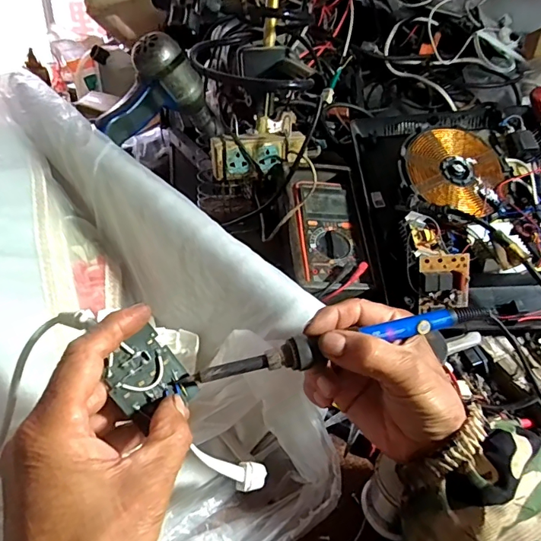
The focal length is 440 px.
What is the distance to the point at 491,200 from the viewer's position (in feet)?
1.880

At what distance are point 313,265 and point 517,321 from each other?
240 mm

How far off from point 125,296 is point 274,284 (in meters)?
0.172

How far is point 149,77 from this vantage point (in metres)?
0.531

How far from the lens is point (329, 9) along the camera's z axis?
3.160ft

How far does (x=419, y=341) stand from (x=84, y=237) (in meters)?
0.360

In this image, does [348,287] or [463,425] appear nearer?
[463,425]

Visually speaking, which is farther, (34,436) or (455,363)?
(455,363)

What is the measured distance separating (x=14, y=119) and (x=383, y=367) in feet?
1.768

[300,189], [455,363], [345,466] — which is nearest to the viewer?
[345,466]

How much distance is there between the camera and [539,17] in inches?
39.63

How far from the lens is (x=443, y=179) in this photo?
579mm

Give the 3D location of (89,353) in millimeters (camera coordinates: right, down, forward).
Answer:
(-92, 42, 234)

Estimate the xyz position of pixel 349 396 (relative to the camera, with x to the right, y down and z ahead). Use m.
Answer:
(0.059, 0.092, 0.325)

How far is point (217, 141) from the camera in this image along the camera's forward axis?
59.2cm

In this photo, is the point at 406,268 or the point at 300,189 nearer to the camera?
the point at 406,268

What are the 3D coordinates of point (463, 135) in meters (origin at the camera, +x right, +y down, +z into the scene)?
(0.275, -0.193, 0.613)

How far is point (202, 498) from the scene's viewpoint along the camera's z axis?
338 mm

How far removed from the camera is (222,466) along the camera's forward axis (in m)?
0.291

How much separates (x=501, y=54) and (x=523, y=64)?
0.175 ft

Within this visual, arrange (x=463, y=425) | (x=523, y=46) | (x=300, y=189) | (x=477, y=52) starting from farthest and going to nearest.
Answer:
(x=523, y=46) → (x=477, y=52) → (x=300, y=189) → (x=463, y=425)

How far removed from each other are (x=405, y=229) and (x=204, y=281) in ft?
0.841

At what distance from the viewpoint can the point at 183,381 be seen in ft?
0.915
